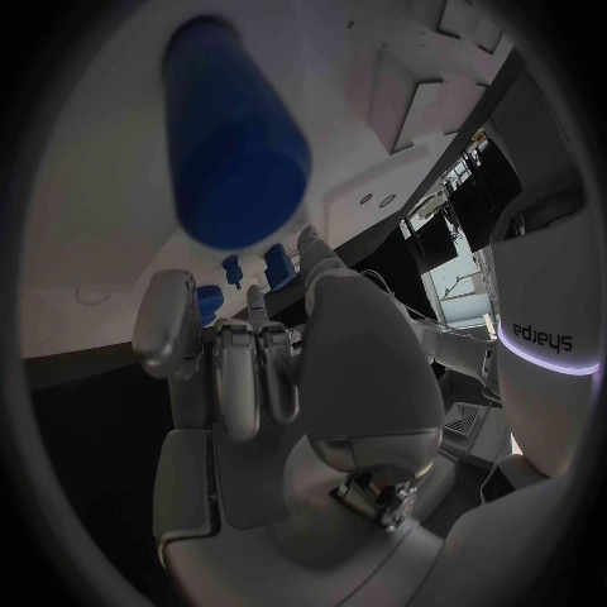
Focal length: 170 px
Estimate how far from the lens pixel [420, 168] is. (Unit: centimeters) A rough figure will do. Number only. 13
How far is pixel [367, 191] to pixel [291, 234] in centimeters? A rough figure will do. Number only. 7
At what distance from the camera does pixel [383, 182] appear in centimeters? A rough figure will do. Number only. 13
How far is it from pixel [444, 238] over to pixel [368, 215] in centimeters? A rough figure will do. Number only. 141
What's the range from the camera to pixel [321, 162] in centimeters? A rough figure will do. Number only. 8
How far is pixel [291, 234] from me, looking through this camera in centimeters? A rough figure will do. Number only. 14
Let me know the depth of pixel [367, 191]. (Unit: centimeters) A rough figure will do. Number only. 13
